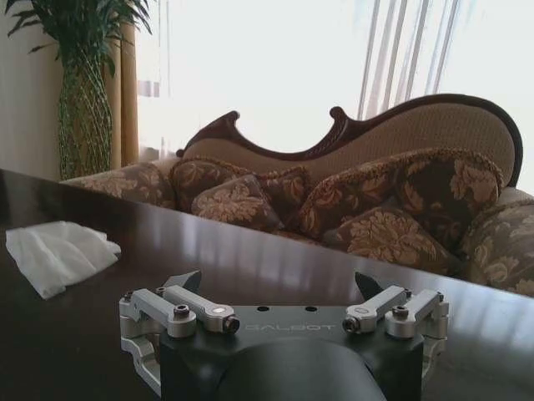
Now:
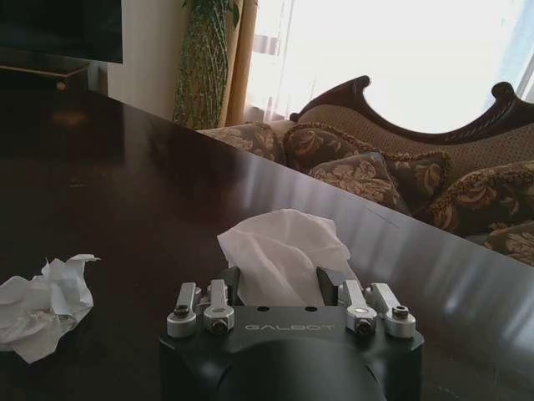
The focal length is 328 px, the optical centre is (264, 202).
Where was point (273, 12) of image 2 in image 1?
[151, 60]
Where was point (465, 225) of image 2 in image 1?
[325, 223]
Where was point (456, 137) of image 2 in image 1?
[313, 153]
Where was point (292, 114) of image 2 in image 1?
[178, 151]
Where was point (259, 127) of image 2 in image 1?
[144, 167]
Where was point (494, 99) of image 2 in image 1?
[333, 120]
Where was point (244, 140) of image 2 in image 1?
[128, 181]
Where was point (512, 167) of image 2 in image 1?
[350, 171]
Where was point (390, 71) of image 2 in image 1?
[261, 103]
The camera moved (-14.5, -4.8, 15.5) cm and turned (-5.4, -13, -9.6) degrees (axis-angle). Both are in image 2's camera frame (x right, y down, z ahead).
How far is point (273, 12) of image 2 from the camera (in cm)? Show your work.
Same point in image 1: (151, 60)
Lens distortion: small
With the camera's turn undone = (151, 60) rotated by (5.4, 13, 9.6) degrees = (253, 18)
Parallax in x = 253 - 273 = -20 px
Pixels from centre = 253 - 264 = -11 px
Depth = (focal length * move right - pixels from centre * move ahead) / parallax = (328 * (-14.5) - (-11) * 15.5) / (-20) = (-4756 - (-170.5)) / (-20) = -4585.5 / (-20) = 229.3 cm
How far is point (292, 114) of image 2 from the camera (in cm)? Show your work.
Same point in image 1: (178, 151)
Lens distortion: small
With the camera's turn undone = (178, 151) rotated by (5.4, 13, 9.6) degrees = (265, 113)
Parallax in x = 265 - 292 = -27 px
Pixels from centre = 265 - 264 = 1 px
Depth = (focal length * move right - pixels from centre * move ahead) / parallax = (328 * (-14.5) - 1 * 15.5) / (-27) = (-4756 - 15.5) / (-27) = -4771.5 / (-27) = 176.7 cm
